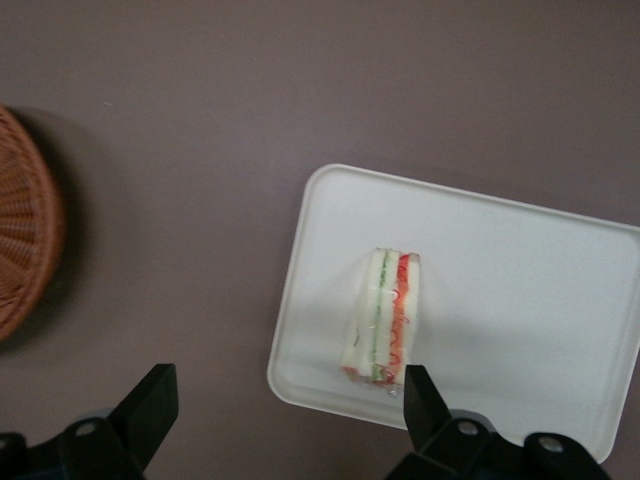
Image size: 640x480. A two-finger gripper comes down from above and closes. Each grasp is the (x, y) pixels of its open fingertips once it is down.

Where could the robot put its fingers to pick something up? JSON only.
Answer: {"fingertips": [[340, 331], [428, 364]]}

